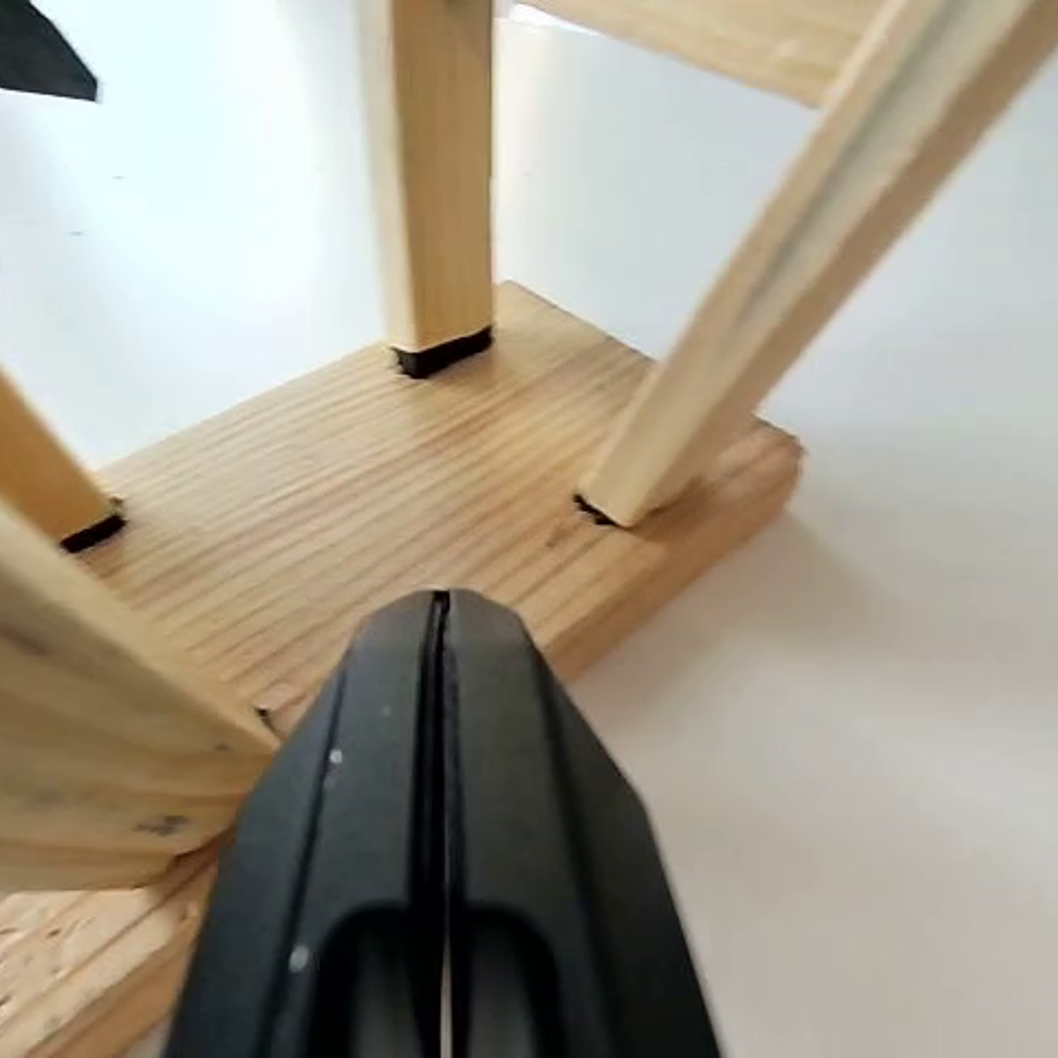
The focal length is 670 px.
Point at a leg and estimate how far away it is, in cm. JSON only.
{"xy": [426, 45], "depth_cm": 16.8}
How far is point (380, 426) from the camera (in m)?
0.205
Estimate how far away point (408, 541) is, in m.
0.175
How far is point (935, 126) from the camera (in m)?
0.095
